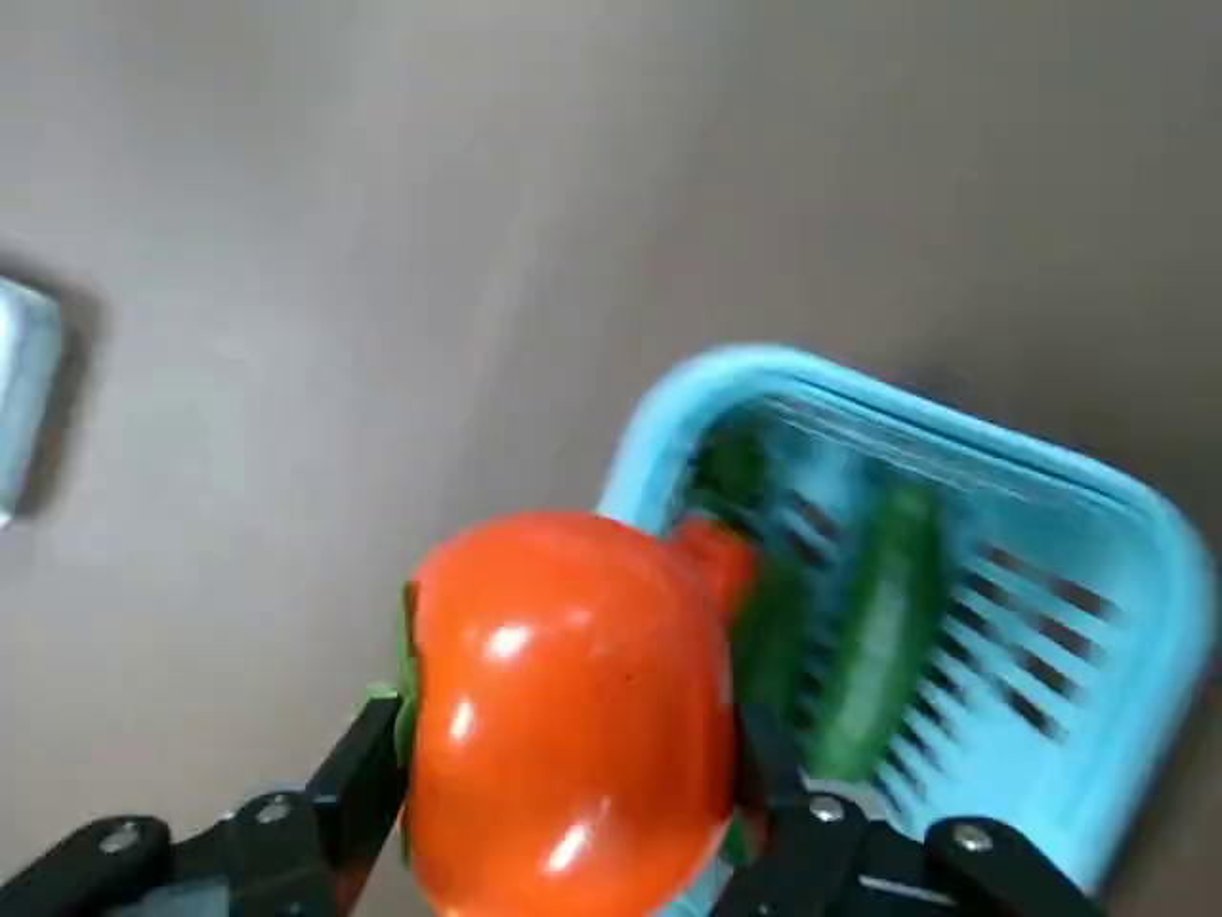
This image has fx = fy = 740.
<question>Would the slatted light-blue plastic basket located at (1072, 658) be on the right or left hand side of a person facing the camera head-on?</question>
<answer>left</answer>
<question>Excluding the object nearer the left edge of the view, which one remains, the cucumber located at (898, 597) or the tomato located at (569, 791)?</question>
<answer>the cucumber</answer>
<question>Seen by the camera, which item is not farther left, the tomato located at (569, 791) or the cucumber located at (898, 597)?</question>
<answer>the cucumber</answer>
